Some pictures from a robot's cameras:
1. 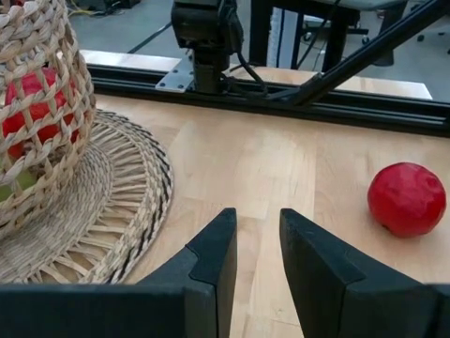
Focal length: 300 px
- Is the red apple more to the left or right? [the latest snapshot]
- right
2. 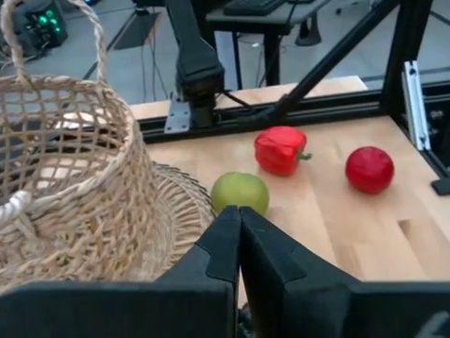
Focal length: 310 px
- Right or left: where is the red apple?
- right
